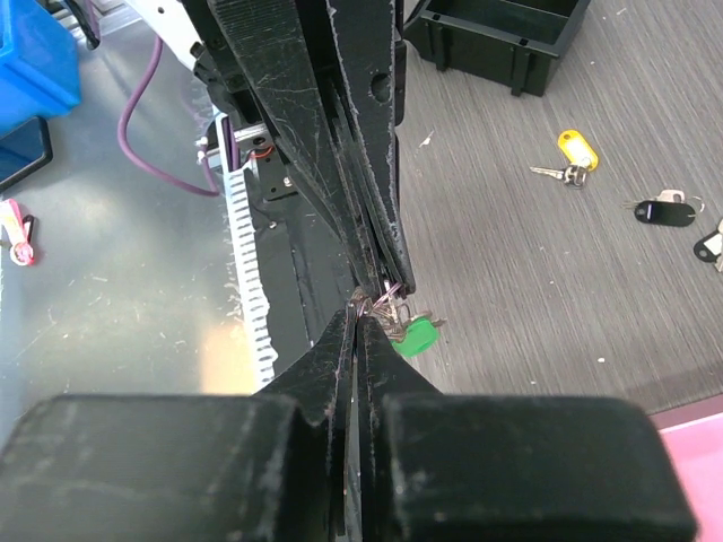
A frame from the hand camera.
Measured only along the gripper's pointing direction, how far away from the fingertips is the green tag at <423, 333>? Tell me briefly. Estimated 1.7 cm.
To get my fingers lined up with the green tag at <423, 333>, which way and how far do I move sideways? Tell me briefly. From here, 2.8 cm right.
